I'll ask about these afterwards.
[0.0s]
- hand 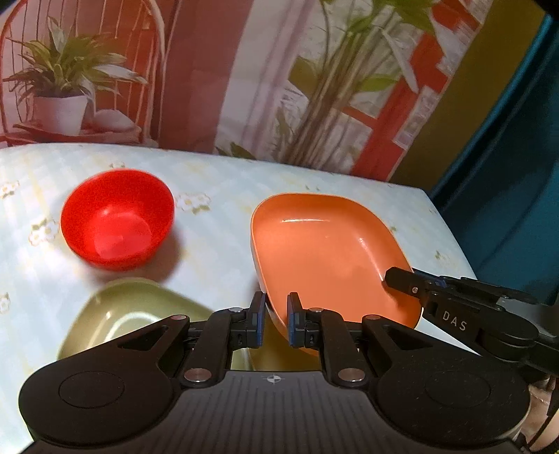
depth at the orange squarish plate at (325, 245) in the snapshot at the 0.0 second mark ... 22.9 cm
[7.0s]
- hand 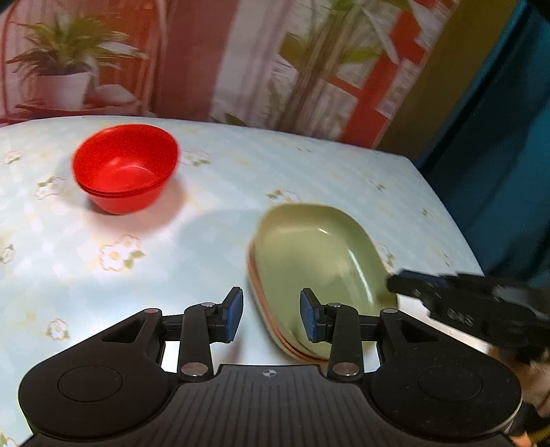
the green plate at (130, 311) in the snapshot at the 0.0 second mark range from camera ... 20.9 cm
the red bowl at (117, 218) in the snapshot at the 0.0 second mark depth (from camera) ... 26.0 cm
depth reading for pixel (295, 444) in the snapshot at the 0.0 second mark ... 3.8 cm
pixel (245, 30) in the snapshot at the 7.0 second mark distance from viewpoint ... 35.0 cm
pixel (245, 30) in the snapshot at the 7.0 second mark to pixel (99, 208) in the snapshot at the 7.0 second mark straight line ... 37.8 cm
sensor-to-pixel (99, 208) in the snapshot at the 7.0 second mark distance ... 24.5 cm
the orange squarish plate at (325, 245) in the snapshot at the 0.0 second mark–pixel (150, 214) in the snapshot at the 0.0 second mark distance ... 18.9 cm
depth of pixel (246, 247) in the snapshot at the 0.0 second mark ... 31.3 cm
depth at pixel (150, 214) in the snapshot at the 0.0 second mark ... 26.7 cm
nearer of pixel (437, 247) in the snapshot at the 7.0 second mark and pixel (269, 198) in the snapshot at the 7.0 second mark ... Pixel (269, 198) in the snapshot at the 7.0 second mark
